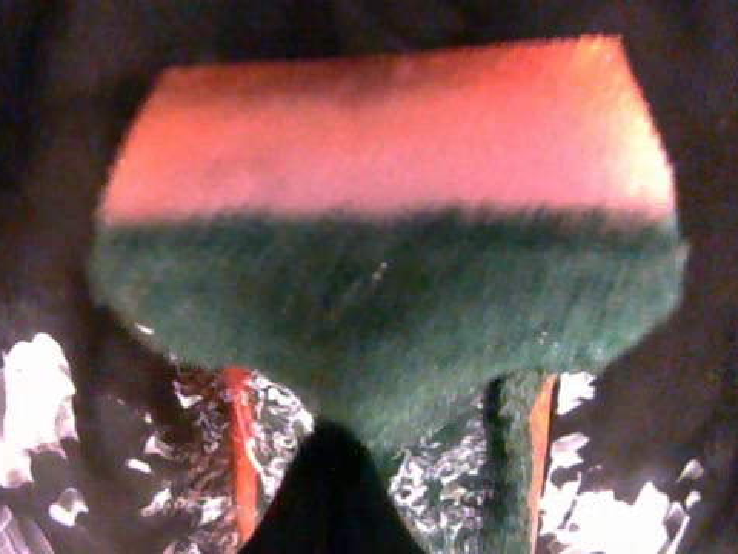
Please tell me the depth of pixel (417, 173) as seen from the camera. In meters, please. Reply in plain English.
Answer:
In this image, the depth of pixel (417, 173) is roughly 0.088 m.
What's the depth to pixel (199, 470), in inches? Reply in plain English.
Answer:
The estimated depth of pixel (199, 470) from the camera is 4.2 in.
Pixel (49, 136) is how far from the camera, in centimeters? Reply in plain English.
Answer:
The distance between the lens and pixel (49, 136) is 8.6 cm.
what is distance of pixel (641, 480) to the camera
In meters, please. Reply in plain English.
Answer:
The camera is separated from pixel (641, 480) by 0.122 m.
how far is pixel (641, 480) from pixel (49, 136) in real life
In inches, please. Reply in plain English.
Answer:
As the crow flies, pixel (49, 136) to pixel (641, 480) is 5.8 in.
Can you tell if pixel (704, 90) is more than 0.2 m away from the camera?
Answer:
no
